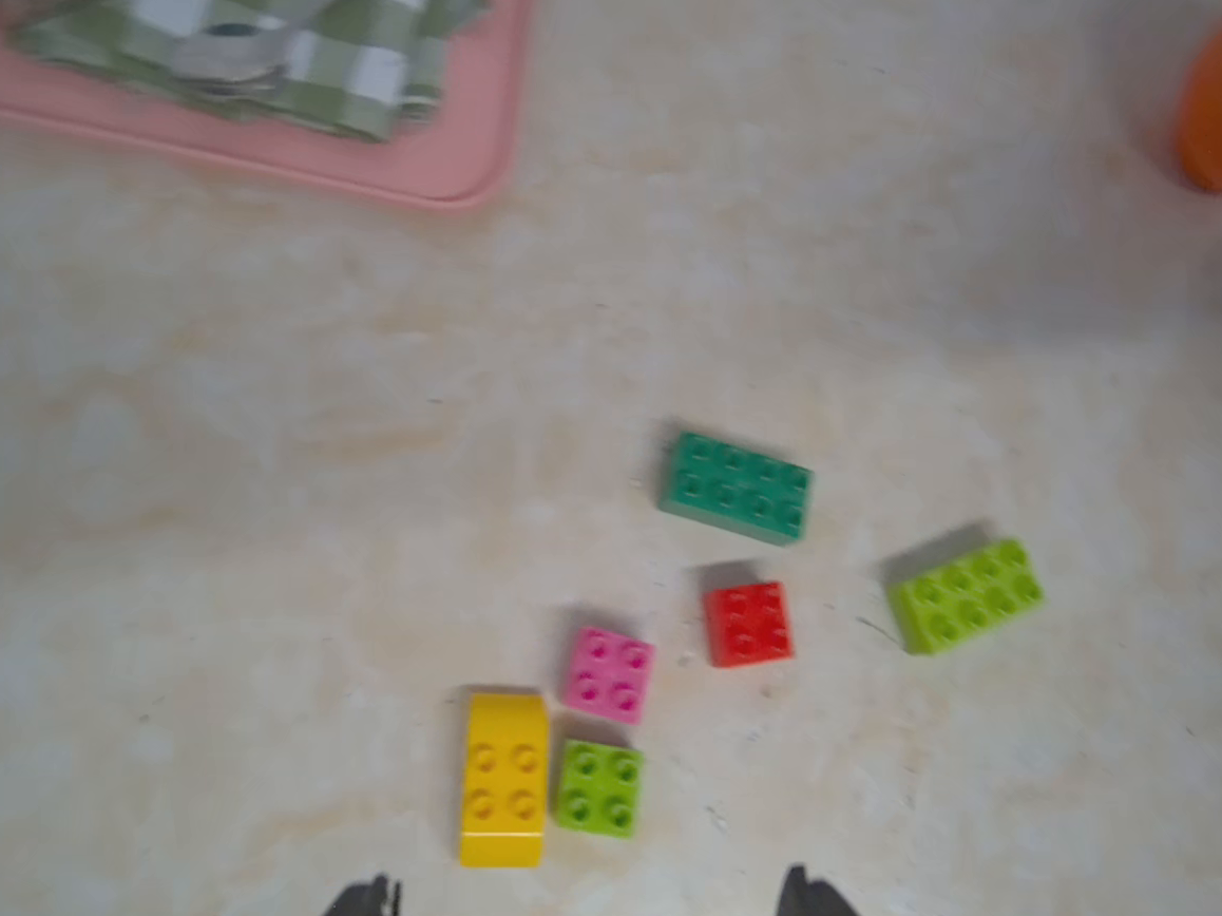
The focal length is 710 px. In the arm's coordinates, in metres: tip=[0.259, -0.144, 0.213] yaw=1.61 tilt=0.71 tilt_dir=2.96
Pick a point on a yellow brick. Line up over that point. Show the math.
Yellow brick: pixel (506, 717)
Where the gripper would land: (481, 752)
Error right in the image ≈ 0.009 m
Error up in the image ≈ 0.012 m
Image right, in the arm's axes = (cos(yaw), sin(yaw)) = (cos(1.61), sin(1.61)) = (-0.039, 0.999)
Image up, in the arm's axes = (-sin(yaw), cos(yaw)) = (-0.999, -0.039)
Move = error right × image right + error up × image up = 0.009 × (-0.039, 0.999) + 0.012 × (-0.999, -0.039) = (-0.012, 0.009) m
Goal = tip + move = (0.259, -0.144) + (-0.012, 0.009) = (0.247, -0.135) m
Length of the move = √((-0.012)² + 0.009²) = 0.015 m
Lined up before the move (within 0.02 m)? 0.015 < 0.02, so yes
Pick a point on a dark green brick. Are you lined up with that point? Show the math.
Dark green brick: pixel (730, 488)
Where the gripper would land: (481, 752)
Error right in the image ≈ 0.103 m
Error up in the image ≈ 0.100 m
Image right, in the arm's axes = (cos(yaw), sin(yaw)) = (cos(1.61), sin(1.61)) = (-0.039, 0.999)
Image up, in the arm's axes = (-sin(yaw), cos(yaw)) = (-0.999, -0.039)
Move = error right × image right + error up × image up = 0.103 × (-0.039, 0.999) + 0.100 × (-0.999, -0.039) = (-0.104, 0.099) m
Goal = tip + move = (0.259, -0.144) + (-0.104, 0.099) = (0.155, -0.045) m
Length of the move = √((-0.104)² + 0.099²) = 0.144 m
Lined up (within 0.02 m)? 0.144 ≥ 0.02, so no
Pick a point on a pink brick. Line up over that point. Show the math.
Pink brick: pixel (611, 660)
Where the gripper would land: (481, 752)
Error right in the image ≈ 0.051 m
Error up in the image ≈ 0.032 m
Image right, in the arm's axes = (cos(yaw), sin(yaw)) = (cos(1.61), sin(1.61)) = (-0.039, 0.999)
Image up, in the arm's axes = (-sin(yaw), cos(yaw)) = (-0.999, -0.039)
Move = error right × image right + error up × image up = 0.051 × (-0.039, 0.999) + 0.032 × (-0.999, -0.039) = (-0.034, 0.050) m
Goal = tip + move = (0.259, -0.144) + (-0.034, 0.050) = (0.225, -0.094) m
Length of the move = √((-0.034)² + 0.050²) = 0.060 m
Lined up before the move (within 0.02 m)? 0.060 ≥ 0.02, so no
